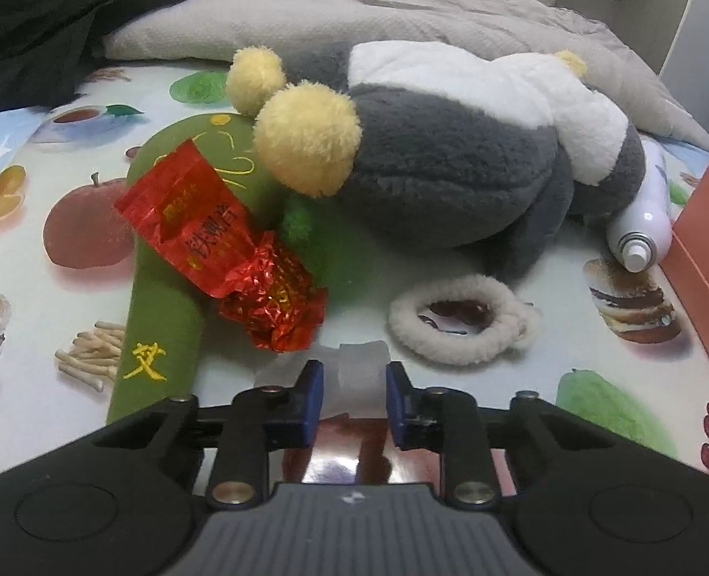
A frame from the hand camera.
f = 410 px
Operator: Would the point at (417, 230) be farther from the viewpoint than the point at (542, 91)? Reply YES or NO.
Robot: NO
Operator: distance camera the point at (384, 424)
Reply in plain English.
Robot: I'd say 6.7 inches.
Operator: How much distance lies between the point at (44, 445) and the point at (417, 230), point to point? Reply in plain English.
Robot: Estimated: 7.8 inches.
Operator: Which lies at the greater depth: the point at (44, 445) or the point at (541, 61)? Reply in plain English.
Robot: the point at (541, 61)
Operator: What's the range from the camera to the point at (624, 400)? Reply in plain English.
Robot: Around 7.7 inches.
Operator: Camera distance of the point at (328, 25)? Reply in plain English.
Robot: It's about 15.0 inches away.
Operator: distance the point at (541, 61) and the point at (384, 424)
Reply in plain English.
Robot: Roughly 10.3 inches.
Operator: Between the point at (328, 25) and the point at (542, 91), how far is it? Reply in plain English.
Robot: Approximately 10.5 inches.
